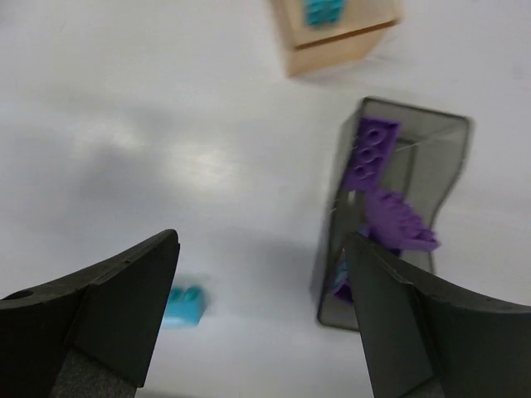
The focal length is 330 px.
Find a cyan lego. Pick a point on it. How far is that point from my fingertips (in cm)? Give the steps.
Where the fingertips would meet: pixel (260, 238), depth ≈ 14.9 cm
Cyan lego: pixel (185, 306), depth ≈ 25.2 cm
Ahead = object depth − fingertip depth = 25.2 − 14.9 = 10.3 cm
Right of the fingertips ≈ -6.2 cm
Down from the fingertips ≈ 6.6 cm
Straight-line distance = √(ahead² + right² + down²) = √(10.3² + (-6.2)² + 6.6²) = 13.7 cm
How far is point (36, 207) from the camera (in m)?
0.278
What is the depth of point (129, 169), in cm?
27.9
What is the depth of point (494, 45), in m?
0.286
